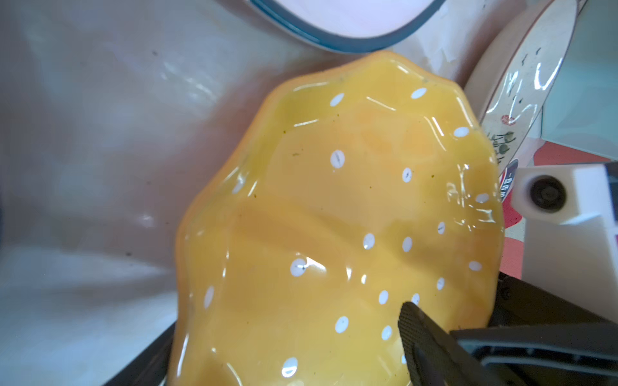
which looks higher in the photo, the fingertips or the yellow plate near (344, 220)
the yellow plate near (344, 220)
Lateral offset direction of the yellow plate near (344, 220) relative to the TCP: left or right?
right
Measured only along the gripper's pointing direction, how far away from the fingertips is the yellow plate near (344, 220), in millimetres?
43 mm
